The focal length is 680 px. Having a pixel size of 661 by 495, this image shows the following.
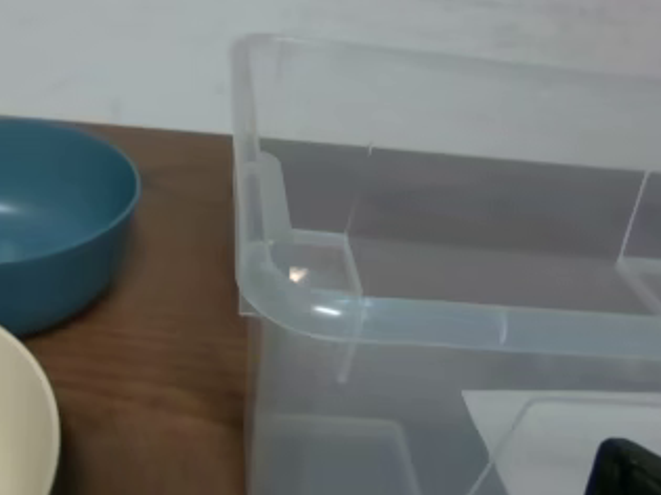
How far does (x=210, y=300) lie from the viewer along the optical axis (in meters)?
0.392

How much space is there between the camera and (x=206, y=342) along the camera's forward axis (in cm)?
36.1

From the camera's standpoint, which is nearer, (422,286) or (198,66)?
(422,286)

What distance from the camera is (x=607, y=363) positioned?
0.203m

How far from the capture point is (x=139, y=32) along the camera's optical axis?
0.529 meters

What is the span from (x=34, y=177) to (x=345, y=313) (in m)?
0.306

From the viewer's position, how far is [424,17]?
55.7cm

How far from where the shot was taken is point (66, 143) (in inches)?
16.16

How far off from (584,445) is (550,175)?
0.264m

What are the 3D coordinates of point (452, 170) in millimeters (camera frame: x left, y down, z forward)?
(-77, -49, 452)

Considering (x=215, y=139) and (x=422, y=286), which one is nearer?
(x=422, y=286)

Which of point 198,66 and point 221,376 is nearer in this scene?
point 221,376

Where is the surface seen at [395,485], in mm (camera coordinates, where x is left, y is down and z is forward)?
(-22, 83, 243)

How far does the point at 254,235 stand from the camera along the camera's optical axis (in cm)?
20.6

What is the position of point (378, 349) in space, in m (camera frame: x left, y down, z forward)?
(-0.013, 0.029, 0.198)

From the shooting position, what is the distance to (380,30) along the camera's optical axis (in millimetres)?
558

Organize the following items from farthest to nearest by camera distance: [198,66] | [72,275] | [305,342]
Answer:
[198,66], [72,275], [305,342]

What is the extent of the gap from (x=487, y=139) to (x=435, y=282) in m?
0.097

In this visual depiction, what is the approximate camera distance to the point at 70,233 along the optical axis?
1.340ft

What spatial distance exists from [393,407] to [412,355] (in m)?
0.025

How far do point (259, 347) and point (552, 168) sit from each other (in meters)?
0.314

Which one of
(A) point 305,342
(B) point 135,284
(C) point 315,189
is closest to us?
(A) point 305,342
